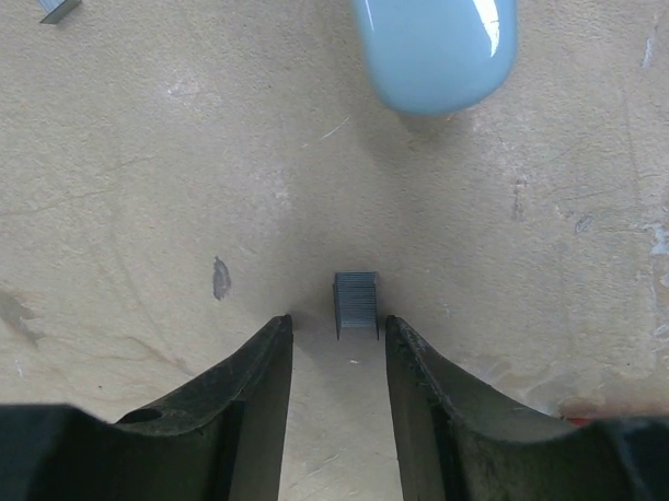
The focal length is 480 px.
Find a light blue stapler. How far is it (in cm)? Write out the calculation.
Pixel: (435, 44)
Edges: (366, 58), (515, 58)
Apparent span = 515 - 366 = 149 px
Physical span ≈ 2.6 cm
Depth = focal length * physical span / apparent span = 480 * 2.6 / 149 = 8.4 cm
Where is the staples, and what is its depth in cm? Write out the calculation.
Pixel: (356, 304)
Edges: (334, 306), (376, 304)
Apparent span = sqrt((376 - 334)^2 + (306 - 304)^2) = 42 px
Physical span ≈ 1.3 cm
Depth = focal length * physical span / apparent span = 480 * 1.3 / 42 = 14.9 cm
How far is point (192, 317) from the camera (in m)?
0.16
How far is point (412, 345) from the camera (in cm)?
12.1
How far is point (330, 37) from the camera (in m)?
0.12
